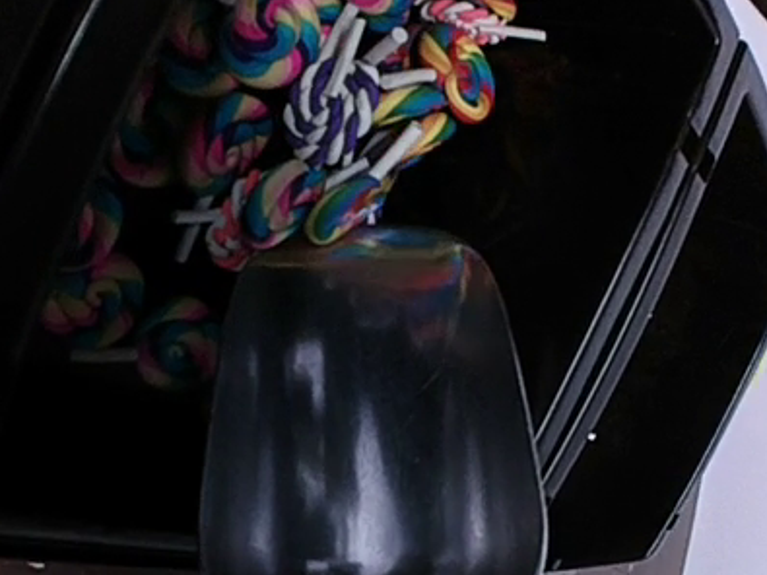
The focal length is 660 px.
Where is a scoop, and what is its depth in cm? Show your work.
Position in the image: (373, 471)
Edge pixels: (200, 566), (542, 501)
Size in pixels = sqrt((542 - 200)**2 + (566 - 501)**2) = 348 px
True size ~ 6.1 cm
Depth = focal length * true size / size in pixels = 660 * 6.1 / 348 = 11.6 cm
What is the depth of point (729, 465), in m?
0.578
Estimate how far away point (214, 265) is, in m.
0.148
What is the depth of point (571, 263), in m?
0.141
